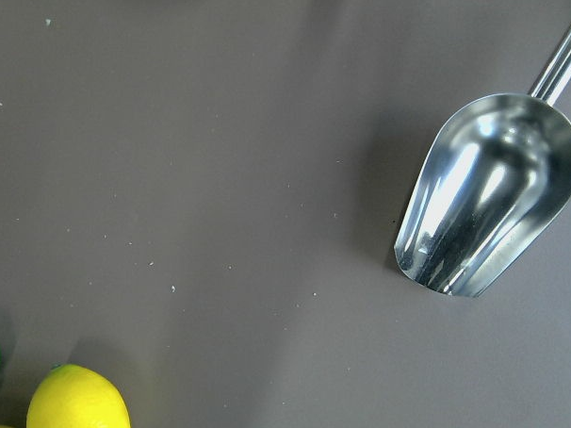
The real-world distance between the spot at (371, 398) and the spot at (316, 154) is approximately 8 inches.
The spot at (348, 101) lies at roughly 14 inches from the camera.
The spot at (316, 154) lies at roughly 14 inches from the camera.
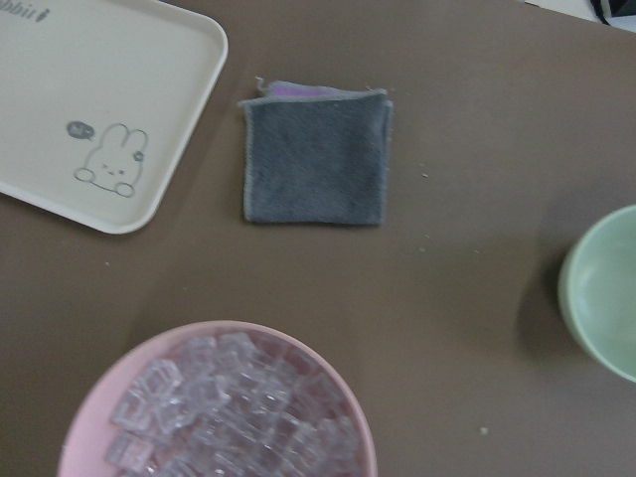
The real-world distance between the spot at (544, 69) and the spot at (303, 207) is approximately 10 inches.
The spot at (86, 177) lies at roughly 17 inches from the camera.
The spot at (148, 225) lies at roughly 16 inches from the camera.
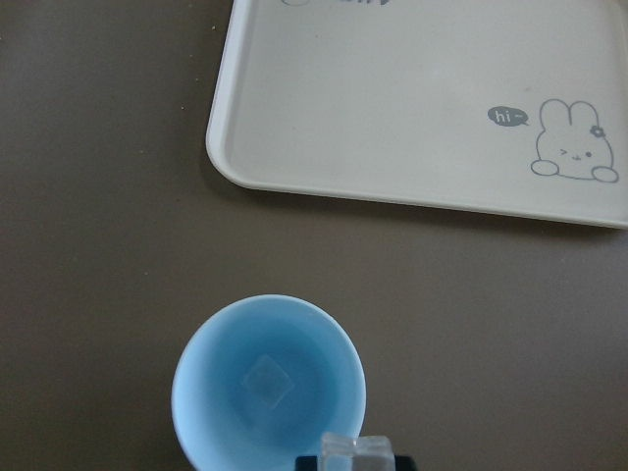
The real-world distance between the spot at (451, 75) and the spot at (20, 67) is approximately 12 inches.
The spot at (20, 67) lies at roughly 13 inches from the camera.
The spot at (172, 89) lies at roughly 13 inches from the camera.
